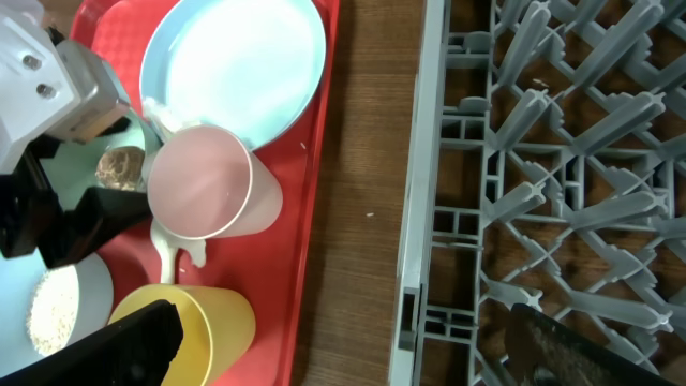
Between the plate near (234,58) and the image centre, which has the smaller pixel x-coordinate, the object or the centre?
the object

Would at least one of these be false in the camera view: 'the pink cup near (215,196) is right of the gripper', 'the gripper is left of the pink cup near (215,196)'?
yes

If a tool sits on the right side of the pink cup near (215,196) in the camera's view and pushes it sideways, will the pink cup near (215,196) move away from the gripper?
yes

